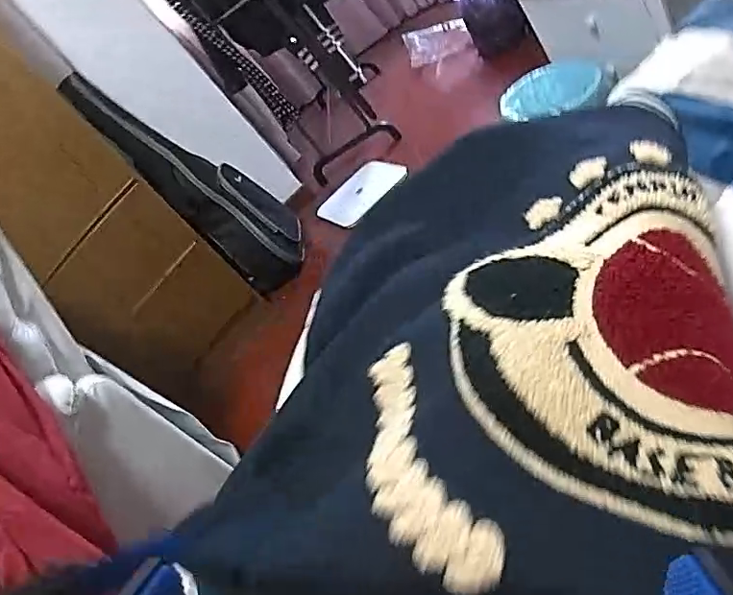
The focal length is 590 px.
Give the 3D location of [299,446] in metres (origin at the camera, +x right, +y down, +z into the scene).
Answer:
(-0.038, 0.081, 0.316)

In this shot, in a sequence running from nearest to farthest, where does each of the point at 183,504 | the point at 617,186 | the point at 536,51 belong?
1. the point at 617,186
2. the point at 183,504
3. the point at 536,51

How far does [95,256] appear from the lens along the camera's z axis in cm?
148.3

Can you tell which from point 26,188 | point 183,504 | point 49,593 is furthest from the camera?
point 26,188

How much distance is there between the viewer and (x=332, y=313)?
38.6 cm

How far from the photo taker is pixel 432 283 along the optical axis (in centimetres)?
32.9

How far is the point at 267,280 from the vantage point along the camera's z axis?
1.803 metres

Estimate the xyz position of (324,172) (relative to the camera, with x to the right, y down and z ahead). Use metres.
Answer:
(-0.168, -0.489, 2.257)

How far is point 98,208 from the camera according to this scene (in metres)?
1.456

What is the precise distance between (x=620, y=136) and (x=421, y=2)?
3363mm

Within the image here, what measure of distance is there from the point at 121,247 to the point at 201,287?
0.277m

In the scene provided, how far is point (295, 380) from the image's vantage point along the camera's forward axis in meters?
0.370

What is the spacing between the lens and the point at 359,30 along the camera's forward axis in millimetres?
3224

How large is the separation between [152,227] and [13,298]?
0.693m

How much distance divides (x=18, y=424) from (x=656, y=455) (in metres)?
0.862

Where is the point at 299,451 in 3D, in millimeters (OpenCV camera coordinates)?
(-38, 83, 314)

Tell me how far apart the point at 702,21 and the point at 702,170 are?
1.201 feet

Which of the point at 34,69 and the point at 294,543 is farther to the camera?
the point at 34,69

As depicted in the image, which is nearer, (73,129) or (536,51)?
(73,129)

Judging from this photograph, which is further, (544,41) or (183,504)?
(544,41)

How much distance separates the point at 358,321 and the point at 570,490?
17.6 centimetres

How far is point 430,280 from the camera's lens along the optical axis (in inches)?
13.06

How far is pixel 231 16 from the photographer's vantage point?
6.011ft
